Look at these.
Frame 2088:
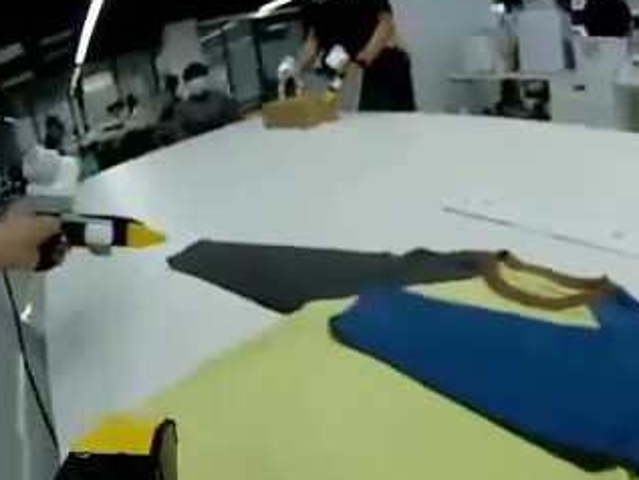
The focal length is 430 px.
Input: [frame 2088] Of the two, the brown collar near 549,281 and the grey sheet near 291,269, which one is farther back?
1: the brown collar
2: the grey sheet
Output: 2
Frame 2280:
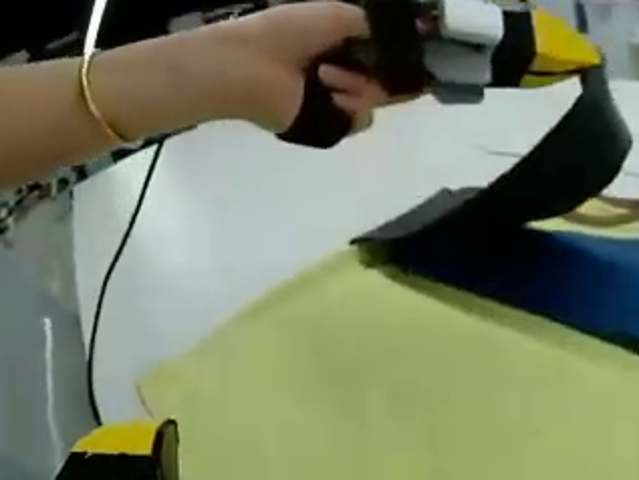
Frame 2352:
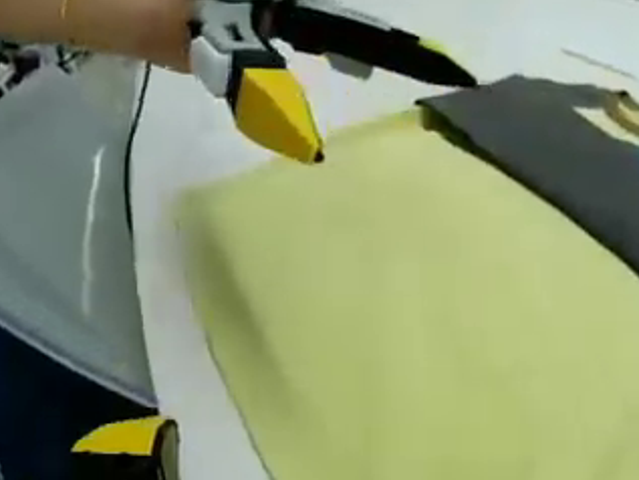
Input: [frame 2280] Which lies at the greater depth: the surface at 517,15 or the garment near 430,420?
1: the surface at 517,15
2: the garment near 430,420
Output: 2
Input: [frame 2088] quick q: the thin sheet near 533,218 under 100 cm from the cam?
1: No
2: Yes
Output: 2
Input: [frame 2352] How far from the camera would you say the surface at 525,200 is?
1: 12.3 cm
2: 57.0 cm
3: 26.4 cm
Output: 3
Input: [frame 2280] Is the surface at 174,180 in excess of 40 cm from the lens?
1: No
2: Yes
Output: 2
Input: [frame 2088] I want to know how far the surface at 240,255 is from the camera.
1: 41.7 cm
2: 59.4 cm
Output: 2
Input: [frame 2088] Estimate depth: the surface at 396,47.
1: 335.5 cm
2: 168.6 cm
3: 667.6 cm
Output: 2
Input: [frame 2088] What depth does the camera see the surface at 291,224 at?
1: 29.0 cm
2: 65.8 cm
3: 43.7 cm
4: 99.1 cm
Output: 2
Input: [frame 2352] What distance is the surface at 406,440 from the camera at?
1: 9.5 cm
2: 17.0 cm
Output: 2
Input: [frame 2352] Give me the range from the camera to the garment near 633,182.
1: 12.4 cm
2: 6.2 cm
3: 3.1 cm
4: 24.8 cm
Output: 4
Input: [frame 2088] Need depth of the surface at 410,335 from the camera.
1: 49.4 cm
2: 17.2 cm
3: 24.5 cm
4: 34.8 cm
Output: 4
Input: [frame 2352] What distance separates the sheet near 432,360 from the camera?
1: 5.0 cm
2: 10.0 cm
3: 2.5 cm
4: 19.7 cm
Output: 4
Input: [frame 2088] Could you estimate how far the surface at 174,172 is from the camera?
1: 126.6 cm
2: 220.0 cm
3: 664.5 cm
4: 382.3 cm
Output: 1
